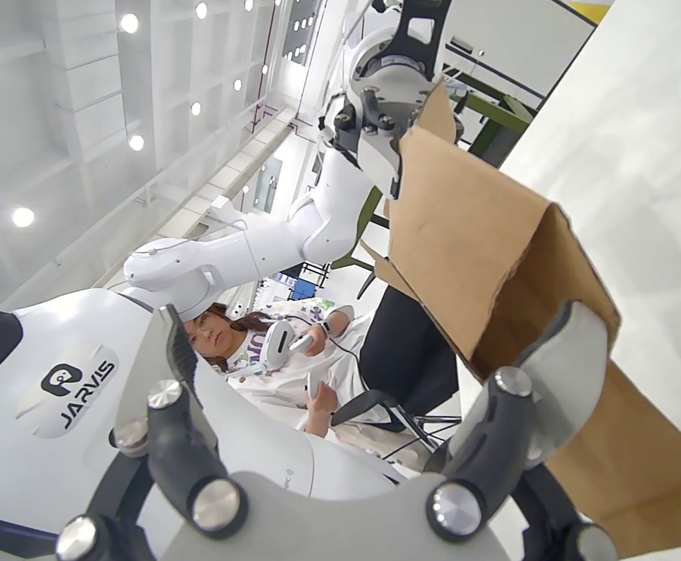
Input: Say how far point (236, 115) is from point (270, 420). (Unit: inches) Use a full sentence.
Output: A straight line from point (236, 115) to point (270, 420) would be 283.4 inches long.
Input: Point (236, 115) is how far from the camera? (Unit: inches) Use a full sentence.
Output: The estimated depth of point (236, 115) from the camera is 252.6 inches.
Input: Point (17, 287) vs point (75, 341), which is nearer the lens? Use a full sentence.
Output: Between point (17, 287) and point (75, 341), the lens is nearest to point (75, 341).
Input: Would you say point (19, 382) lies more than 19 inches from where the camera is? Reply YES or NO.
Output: NO
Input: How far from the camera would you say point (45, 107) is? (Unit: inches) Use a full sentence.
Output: The distance from the camera to point (45, 107) is 145.8 inches.
